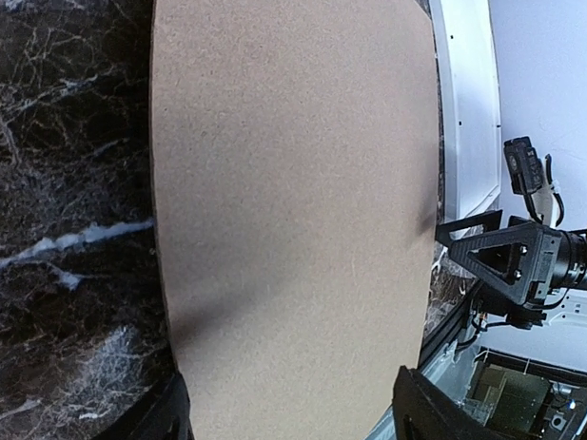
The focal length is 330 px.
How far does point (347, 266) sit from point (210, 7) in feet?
0.497

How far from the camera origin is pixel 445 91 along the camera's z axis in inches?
11.79

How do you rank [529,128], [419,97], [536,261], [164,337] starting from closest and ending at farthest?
[164,337] < [536,261] < [419,97] < [529,128]

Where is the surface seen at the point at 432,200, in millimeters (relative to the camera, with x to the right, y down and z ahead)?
(137, -19, 302)

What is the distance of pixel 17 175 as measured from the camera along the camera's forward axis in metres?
0.078

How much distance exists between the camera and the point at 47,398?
87 mm

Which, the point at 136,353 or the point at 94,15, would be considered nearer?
the point at 94,15

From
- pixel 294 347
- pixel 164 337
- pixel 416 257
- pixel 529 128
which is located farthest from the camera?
pixel 529 128

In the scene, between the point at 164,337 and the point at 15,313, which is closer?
the point at 15,313

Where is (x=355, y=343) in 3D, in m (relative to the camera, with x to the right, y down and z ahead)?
(0.043, 0.085, 0.212)

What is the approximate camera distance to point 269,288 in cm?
14.2

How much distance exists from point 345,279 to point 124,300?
12.3cm

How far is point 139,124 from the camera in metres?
0.107

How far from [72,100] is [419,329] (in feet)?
1.155

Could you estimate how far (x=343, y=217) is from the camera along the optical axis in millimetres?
178

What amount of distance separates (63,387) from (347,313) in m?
0.161

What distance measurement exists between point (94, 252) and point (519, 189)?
33.2cm

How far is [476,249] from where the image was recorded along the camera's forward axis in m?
0.239

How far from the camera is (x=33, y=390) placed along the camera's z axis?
8.3 cm

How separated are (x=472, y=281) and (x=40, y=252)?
574mm

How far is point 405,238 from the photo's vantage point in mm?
254

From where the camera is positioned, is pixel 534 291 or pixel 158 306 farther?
pixel 534 291

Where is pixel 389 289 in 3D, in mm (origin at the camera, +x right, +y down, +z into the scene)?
(74, 54, 242)
